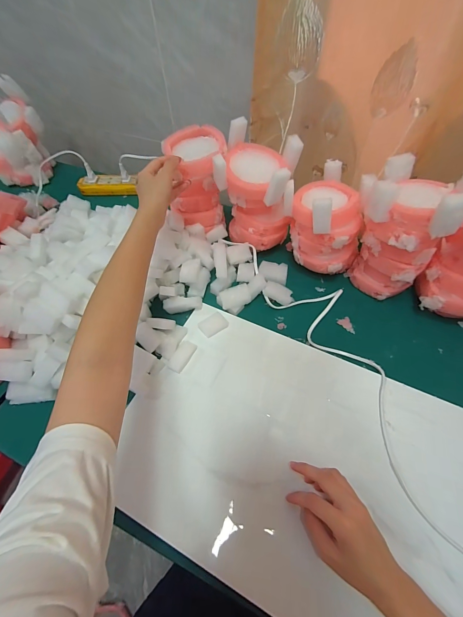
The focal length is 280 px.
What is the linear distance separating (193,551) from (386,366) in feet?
1.16

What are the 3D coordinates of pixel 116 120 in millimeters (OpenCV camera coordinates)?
(-317, -520, 784)

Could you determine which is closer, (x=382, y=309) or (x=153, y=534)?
(x=153, y=534)

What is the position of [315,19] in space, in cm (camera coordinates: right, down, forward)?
(13.6, -46.9, 46.0)

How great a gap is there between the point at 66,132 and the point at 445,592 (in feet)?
4.07

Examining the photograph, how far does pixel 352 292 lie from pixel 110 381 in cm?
42.0

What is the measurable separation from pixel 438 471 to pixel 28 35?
124.0 centimetres

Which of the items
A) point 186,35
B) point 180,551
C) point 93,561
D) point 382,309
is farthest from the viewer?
point 186,35

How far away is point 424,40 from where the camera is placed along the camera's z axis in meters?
0.38

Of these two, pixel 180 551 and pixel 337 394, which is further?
pixel 337 394

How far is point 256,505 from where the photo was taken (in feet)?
1.10

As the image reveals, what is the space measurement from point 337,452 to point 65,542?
310 millimetres

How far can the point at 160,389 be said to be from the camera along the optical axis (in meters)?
0.41

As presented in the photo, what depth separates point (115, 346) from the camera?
274 mm

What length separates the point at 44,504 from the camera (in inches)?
6.91

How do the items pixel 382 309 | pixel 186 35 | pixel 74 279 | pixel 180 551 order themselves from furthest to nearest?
pixel 186 35, pixel 382 309, pixel 74 279, pixel 180 551

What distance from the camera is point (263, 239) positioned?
0.52m

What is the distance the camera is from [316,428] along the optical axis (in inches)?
14.98

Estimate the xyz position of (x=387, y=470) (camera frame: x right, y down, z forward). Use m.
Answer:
(0.190, 0.197, 0.344)

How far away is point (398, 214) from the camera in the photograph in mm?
375

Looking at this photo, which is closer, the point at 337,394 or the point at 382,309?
the point at 337,394

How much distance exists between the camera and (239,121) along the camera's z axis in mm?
446

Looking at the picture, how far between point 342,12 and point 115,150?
25.73 inches
